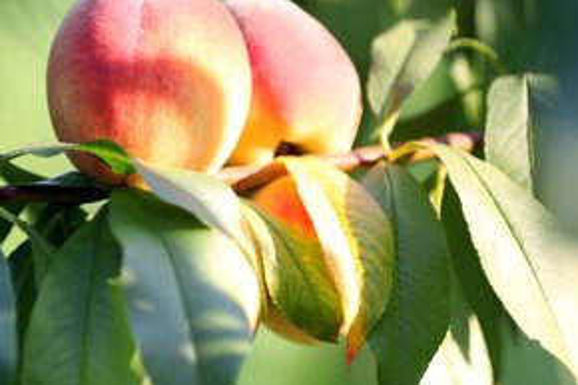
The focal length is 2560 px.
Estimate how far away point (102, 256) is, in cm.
74.8
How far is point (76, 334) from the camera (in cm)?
72.5
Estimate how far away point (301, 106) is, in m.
0.85
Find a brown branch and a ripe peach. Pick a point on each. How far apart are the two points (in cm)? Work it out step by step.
Brown branch: at (100, 192), depth: about 80.9 cm
Ripe peach: at (148, 74), depth: about 81.4 cm
Gap in the image plane: about 4.0 cm
Depth gap = 81.4 - 80.9 = 0.5 cm
Total distance = sqrt(gap in the image plane^2 + depth gap^2) = sqrt(4.0^2 + 0.5^2) = 4.0 cm
